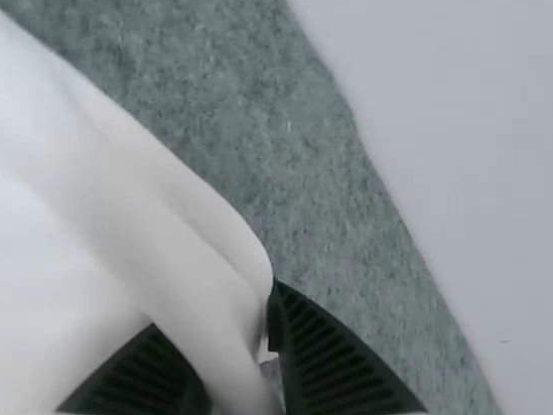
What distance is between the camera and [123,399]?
0.082 meters

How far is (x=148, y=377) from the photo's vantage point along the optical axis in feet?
0.290

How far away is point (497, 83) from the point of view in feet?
0.648

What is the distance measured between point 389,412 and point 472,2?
0.540 feet

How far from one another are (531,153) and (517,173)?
0.012 meters

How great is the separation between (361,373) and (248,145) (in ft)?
0.345

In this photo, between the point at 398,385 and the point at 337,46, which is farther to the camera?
the point at 337,46

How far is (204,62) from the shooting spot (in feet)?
0.531

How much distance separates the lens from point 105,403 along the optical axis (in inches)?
3.17

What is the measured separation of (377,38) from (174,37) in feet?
0.307

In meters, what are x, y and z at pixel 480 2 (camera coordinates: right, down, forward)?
(0.081, -0.081, 0.179)

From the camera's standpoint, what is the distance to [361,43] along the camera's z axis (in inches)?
8.00

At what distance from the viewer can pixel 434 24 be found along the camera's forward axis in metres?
0.190

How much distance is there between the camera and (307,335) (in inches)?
4.00

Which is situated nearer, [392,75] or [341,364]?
[341,364]

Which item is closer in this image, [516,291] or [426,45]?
[426,45]

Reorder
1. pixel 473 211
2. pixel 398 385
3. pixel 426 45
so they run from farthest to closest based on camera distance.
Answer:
pixel 473 211
pixel 426 45
pixel 398 385

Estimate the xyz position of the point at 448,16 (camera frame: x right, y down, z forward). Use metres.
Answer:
(0.071, -0.079, 0.186)

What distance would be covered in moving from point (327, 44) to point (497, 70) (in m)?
0.074

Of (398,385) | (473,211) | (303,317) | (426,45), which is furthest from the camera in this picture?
(473,211)

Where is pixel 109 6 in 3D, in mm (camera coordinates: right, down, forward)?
(-51, -61, 138)

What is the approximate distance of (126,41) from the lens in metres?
0.142

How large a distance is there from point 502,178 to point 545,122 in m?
0.034
